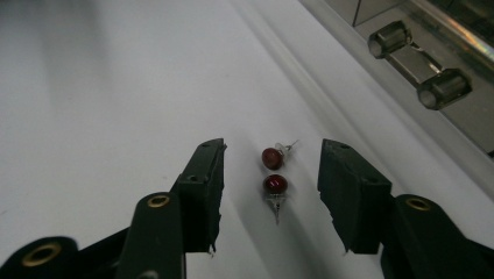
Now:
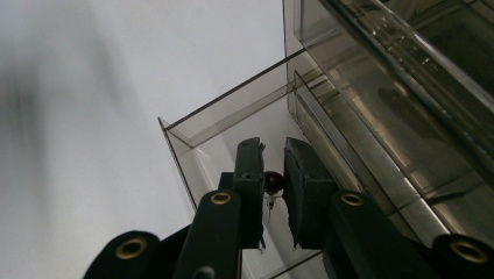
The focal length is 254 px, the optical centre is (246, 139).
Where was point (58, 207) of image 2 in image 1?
[118, 52]
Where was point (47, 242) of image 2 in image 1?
[108, 78]
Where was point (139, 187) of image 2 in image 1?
[203, 29]
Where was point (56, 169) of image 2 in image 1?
[112, 25]
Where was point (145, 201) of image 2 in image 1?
[210, 38]
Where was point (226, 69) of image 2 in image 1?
out of view
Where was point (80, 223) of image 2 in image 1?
[143, 61]
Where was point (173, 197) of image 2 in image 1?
[239, 32]
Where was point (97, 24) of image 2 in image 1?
out of view
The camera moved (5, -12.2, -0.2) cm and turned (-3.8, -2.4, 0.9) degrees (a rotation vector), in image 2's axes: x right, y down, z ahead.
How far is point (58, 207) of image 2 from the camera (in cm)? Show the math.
Same point in image 1: (118, 52)
Lens distortion: small
Without the rotation = (118, 52) rotated by (3.8, 2.4, -0.9) degrees = (127, 37)
Shift in y = 37 - 207 = -170 px
Pixels from centre = 37 - 139 = -102 px
Depth = (focal length * move down - pixels from centre * move ahead) / shift = (254 * (-12.2) - (-102) * (-0.2)) / (-170) = (-3098.8 - 20.4) / (-170) = -3119.2 / (-170) = 18.3 cm
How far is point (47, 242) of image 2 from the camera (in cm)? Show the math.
Same point in image 1: (108, 78)
Lens distortion: small
Without the rotation = (108, 78) rotated by (3.8, 2.4, -0.9) degrees = (118, 64)
Shift in y = 64 - 242 = -178 px
Pixels from centre = 64 - 139 = -75 px
Depth = (focal length * move down - pixels from centre * move ahead) / shift = (254 * (-12.2) - (-75) * (-0.2)) / (-178) = (-3098.8 - 15) / (-178) = -3113.8 / (-178) = 17.5 cm
